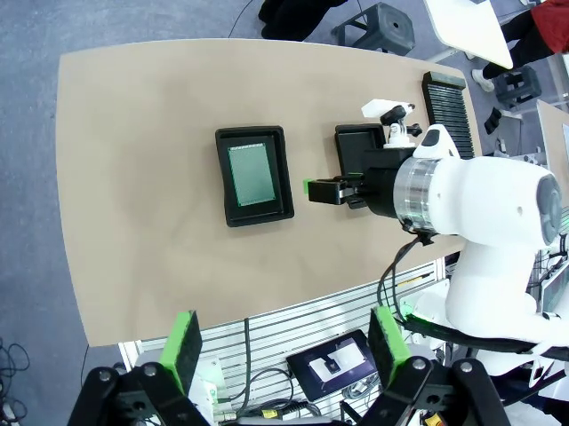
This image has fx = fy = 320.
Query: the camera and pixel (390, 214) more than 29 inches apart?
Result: no
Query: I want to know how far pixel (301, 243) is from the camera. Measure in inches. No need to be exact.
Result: 27 inches
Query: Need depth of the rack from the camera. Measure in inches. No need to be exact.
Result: 33 inches
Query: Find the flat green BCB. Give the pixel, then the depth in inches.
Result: (251, 173), 25 inches
